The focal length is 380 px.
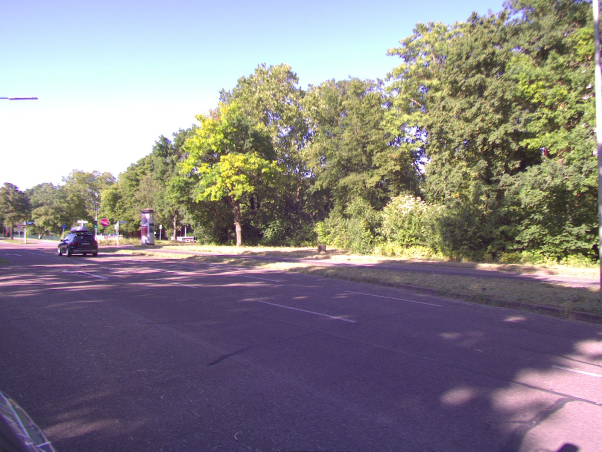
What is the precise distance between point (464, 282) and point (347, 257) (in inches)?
510

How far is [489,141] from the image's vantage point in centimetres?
1569

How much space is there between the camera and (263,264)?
62.7 feet

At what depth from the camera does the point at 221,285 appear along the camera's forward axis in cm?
1207

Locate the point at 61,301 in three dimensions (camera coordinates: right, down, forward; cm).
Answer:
(-526, 161, 839)

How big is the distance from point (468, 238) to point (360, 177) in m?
14.1

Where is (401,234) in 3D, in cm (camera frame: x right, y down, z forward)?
(578, 47, 2144)

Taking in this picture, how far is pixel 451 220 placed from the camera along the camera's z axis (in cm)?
1764

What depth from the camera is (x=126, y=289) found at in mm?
10565

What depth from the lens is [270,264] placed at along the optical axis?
18.9 m

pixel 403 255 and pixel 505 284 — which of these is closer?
pixel 505 284

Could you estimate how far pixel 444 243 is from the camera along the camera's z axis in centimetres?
1798

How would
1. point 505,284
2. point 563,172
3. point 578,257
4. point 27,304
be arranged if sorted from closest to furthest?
point 27,304 → point 505,284 → point 563,172 → point 578,257

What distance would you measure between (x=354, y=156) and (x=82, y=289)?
26007 millimetres

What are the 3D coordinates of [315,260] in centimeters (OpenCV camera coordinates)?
(90, 194, 2203)

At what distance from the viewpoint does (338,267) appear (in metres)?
17.0

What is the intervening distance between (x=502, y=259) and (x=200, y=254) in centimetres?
2153

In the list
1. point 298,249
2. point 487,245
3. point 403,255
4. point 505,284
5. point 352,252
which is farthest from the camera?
point 298,249

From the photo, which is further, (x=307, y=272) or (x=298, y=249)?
(x=298, y=249)

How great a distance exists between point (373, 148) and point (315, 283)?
1859cm

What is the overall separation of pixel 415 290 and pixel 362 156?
2085 centimetres

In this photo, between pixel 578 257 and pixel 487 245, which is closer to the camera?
pixel 578 257

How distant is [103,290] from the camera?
10.3 meters
